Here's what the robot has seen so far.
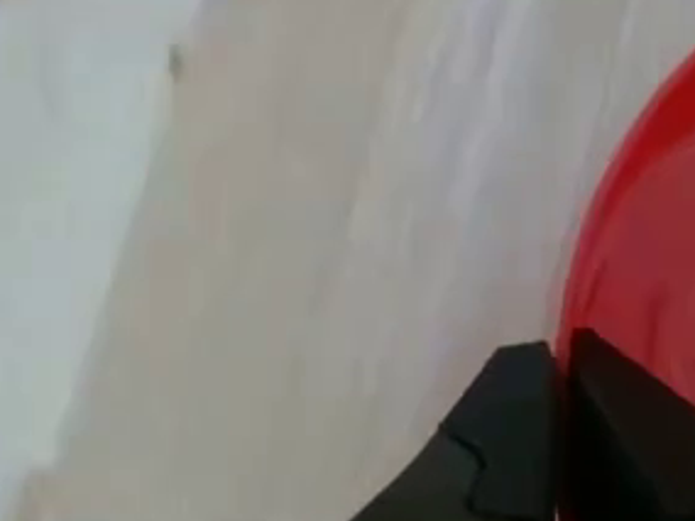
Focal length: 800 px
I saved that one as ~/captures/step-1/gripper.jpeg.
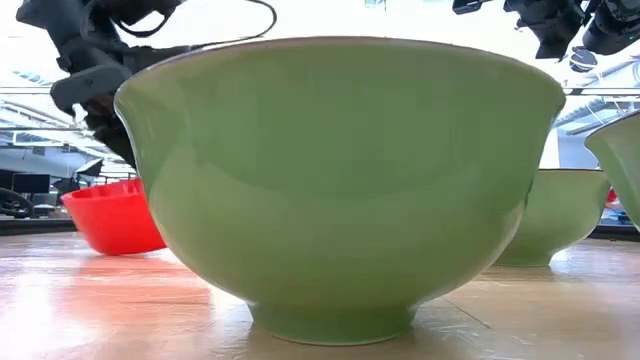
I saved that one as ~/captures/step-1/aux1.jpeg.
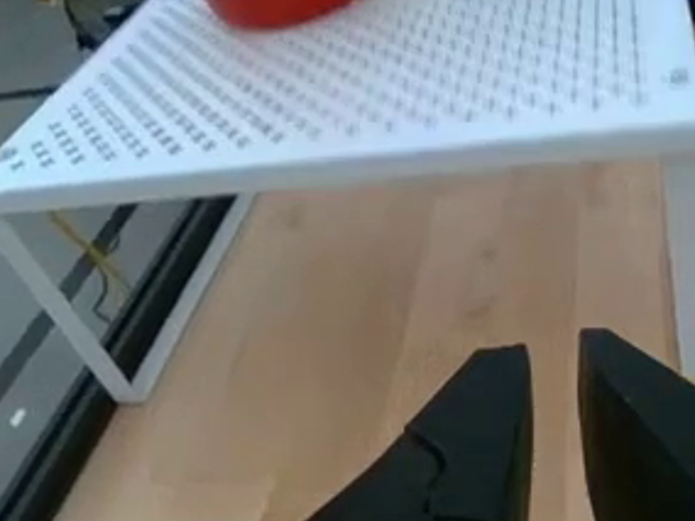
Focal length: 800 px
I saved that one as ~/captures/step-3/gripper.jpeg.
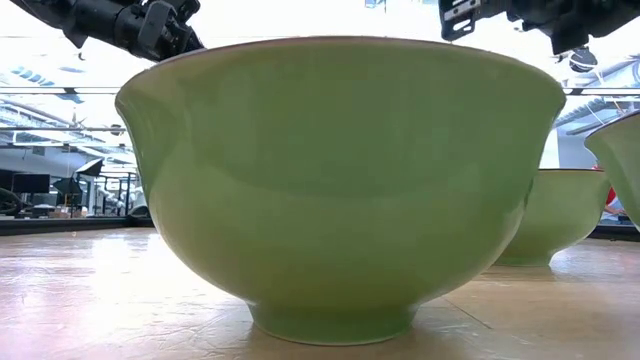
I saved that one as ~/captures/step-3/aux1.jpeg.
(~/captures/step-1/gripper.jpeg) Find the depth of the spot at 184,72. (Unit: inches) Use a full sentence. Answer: The spot at 184,72 appears at a camera distance of 7.5 inches.
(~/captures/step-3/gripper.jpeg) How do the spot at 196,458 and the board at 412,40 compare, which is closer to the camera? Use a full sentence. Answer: Looking at the spot at 196,458 and the board at 412,40, the camera sits closer to the board at 412,40.
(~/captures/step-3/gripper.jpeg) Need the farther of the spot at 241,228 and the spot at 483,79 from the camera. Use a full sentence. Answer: Between the spot at 241,228 and the spot at 483,79, the greater distance from the camera belongs to the spot at 241,228.
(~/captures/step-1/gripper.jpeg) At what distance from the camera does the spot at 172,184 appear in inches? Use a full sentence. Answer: The distance from the camera to the spot at 172,184 comes out to 7.4 inches.
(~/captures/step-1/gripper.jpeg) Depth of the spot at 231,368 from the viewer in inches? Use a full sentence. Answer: From the lens, the spot at 231,368 is about 7.0 inches away.
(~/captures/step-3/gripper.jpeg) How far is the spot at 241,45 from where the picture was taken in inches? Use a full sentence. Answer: Measured from the camera, the spot at 241,45 is 16.4 inches away.
